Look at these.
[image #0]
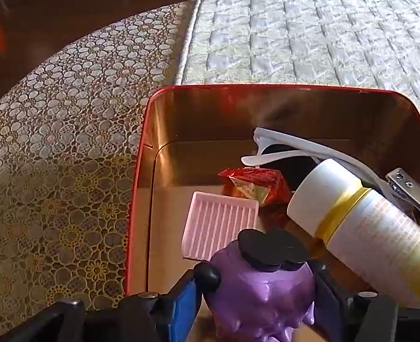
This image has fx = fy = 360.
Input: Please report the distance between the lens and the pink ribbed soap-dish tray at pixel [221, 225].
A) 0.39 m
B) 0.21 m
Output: B
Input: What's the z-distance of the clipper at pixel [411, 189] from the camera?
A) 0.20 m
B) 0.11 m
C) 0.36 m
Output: A
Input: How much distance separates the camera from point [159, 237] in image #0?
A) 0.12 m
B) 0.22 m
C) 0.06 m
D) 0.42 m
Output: B
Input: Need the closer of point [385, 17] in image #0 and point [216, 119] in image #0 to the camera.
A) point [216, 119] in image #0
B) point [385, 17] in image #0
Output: A
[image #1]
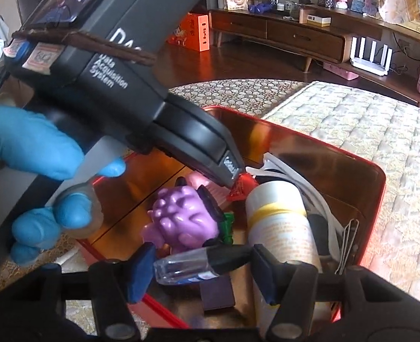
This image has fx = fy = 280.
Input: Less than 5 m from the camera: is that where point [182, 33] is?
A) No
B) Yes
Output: B
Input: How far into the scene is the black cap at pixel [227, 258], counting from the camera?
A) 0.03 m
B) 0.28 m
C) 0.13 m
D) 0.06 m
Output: C
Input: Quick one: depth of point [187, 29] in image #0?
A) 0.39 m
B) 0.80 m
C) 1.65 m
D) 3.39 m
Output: A
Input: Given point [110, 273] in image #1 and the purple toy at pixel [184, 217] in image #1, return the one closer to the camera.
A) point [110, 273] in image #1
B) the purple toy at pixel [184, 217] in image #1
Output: A
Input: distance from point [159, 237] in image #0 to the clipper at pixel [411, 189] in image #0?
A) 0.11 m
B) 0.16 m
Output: B
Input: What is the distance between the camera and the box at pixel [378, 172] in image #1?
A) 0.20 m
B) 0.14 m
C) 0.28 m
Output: A
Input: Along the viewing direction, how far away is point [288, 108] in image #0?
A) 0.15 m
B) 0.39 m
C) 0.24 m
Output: C
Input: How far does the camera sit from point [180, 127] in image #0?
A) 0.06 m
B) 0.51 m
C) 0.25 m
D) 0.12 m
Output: C
